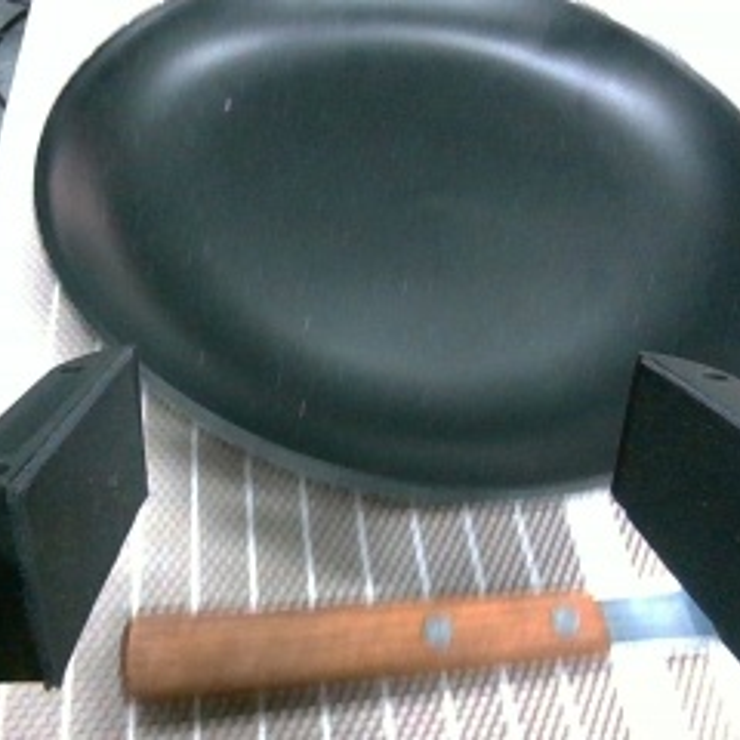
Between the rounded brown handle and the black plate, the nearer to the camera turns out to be the rounded brown handle.
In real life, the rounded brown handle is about 10 cm long.
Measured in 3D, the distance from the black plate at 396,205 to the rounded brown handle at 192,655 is 14 cm.
